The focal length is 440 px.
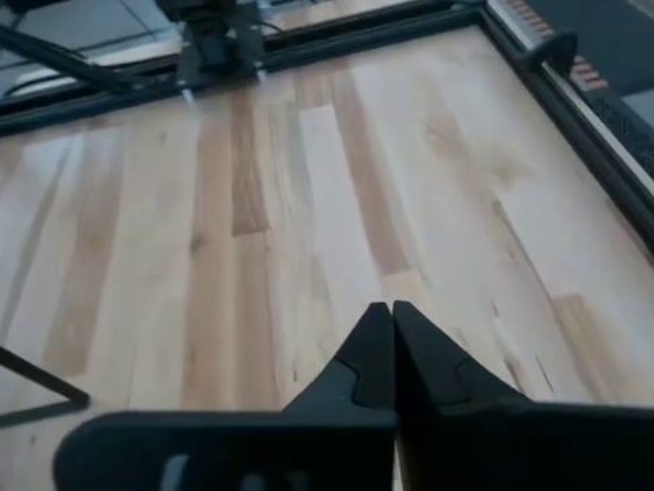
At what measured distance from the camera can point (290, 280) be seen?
0.407 metres

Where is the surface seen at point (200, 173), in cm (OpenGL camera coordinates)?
(-14.7, 8.4, -52.3)

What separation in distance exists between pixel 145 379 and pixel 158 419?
37.5 cm

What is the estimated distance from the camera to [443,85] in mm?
548

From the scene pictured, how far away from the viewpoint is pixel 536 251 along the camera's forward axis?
0.379 meters

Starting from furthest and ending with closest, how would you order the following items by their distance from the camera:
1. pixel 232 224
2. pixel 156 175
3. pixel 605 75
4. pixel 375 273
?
pixel 605 75
pixel 156 175
pixel 232 224
pixel 375 273

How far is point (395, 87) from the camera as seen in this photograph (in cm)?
56.1

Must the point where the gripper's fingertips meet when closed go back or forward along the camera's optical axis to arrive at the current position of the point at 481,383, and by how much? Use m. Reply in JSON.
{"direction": "back", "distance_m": 0.043}

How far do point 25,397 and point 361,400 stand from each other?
426 millimetres

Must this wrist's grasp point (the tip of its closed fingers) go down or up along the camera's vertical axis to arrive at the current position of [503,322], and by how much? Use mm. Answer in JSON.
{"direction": "down", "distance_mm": 41}

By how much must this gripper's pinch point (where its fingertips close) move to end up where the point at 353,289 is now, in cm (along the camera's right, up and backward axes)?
(1.0, -1.9, -28.0)

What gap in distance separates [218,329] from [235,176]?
0.195m

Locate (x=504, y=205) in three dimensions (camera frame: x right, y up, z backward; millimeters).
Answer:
(170, 38, -417)

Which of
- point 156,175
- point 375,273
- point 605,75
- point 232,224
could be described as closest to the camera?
point 375,273

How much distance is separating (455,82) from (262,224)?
30.4 cm

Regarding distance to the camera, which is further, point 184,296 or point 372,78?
point 372,78

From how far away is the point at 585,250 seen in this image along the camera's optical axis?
371mm

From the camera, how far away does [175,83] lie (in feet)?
2.064

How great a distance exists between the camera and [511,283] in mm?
365

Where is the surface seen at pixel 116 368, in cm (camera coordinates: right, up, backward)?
(-18.0, -10.6, -38.2)

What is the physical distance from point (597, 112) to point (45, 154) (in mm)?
684

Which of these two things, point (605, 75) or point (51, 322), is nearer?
point (51, 322)

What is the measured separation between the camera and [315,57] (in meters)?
0.629

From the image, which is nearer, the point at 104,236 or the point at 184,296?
the point at 184,296

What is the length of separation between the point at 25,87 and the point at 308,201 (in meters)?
0.557

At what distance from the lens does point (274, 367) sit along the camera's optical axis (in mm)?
357

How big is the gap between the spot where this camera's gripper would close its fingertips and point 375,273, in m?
0.288
